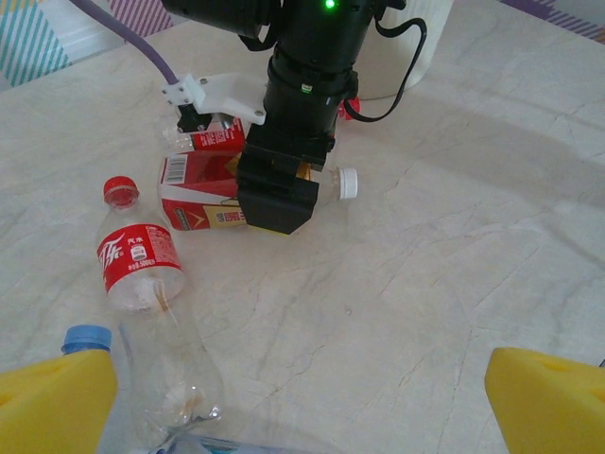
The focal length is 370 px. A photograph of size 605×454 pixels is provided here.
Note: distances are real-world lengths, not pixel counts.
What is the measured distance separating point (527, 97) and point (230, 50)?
424mm

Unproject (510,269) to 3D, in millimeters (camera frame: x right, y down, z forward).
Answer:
(200, 38, 344)

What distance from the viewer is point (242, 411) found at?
28.0 centimetres

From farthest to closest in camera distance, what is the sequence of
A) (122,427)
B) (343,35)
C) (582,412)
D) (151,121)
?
1. (151,121)
2. (122,427)
3. (343,35)
4. (582,412)

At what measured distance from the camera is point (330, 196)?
39.6 centimetres

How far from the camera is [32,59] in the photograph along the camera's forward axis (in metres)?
0.53

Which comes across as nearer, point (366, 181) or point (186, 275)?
point (186, 275)

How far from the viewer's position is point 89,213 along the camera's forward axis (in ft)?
1.28

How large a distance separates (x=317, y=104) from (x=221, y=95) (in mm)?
73

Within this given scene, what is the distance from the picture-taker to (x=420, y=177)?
40.9 cm

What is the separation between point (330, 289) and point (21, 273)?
0.963ft

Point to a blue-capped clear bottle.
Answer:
(87, 338)

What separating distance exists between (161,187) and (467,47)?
1.643 feet

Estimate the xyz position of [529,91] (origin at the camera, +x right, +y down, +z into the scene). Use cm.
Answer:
(31.2, -18.4, 49.3)

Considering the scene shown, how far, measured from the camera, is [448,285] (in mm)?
336

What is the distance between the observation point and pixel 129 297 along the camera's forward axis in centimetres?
28.1

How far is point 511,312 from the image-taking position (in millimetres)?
321

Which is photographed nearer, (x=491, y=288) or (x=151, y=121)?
(x=491, y=288)
